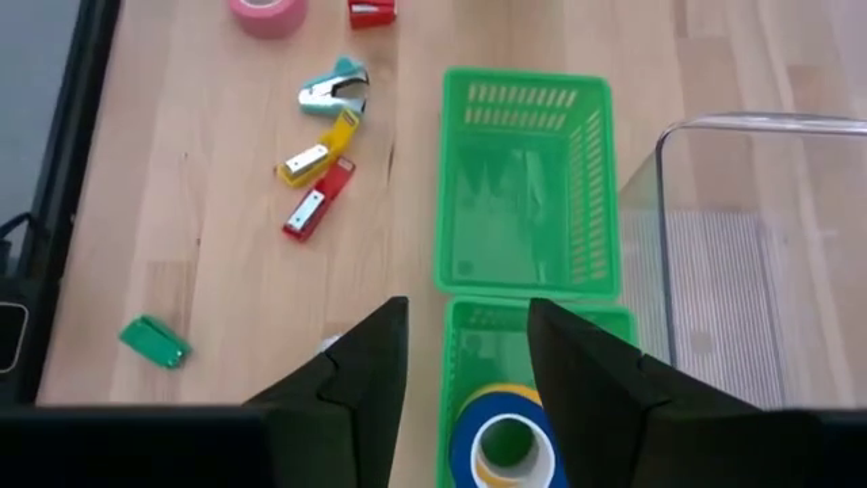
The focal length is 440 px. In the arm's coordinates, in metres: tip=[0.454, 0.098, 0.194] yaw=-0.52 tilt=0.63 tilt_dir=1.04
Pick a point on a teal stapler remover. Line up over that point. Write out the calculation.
Teal stapler remover: pixel (336, 86)
Where the gripper would land: (448, 344)
Offset right in the image ≈ -0.085 m
Offset up in the image ≈ 0.196 m
Image right, in the arm's axes = (cos(yaw), sin(yaw)) = (cos(-0.52), sin(-0.52)) = (0.868, -0.497)
Image up, in the arm's axes = (-sin(yaw), cos(yaw)) = (0.497, 0.868)
Move = offset right × image right + offset up × image up = -0.085 × (0.868, -0.497) + 0.196 × (0.497, 0.868) = (0.024, 0.212) m
Target = tip + move = (0.454, 0.098) + (0.024, 0.212) = (0.478, 0.310) m
Length of the move = √(0.024² + 0.212²) = 0.213 m
Lined up before the move (within 0.02 m)? 0.213 ≥ 0.02, so no
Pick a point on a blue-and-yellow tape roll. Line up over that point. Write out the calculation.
Blue-and-yellow tape roll: pixel (499, 443)
Where the gripper would land: (448, 344)
Offset right in the image ≈ 0.032 m
Offset up in the image ≈ -0.058 m
Image right, in the arm's axes = (cos(yaw), sin(yaw)) = (cos(-0.52), sin(-0.52)) = (0.868, -0.497)
Image up, in the arm's axes = (-sin(yaw), cos(yaw)) = (0.497, 0.868)
Move = offset right × image right + offset up × image up = 0.032 × (0.868, -0.497) + (-0.058) × (0.497, 0.868) = (-0.001, -0.066) m
Target = tip + move = (0.454, 0.098) + (-0.001, -0.066) = (0.453, 0.032) m
Length of the move = √((-0.001)² + (-0.066)²) = 0.066 m
Lined up before the move (within 0.02 m)? 0.066 ≥ 0.02, so no
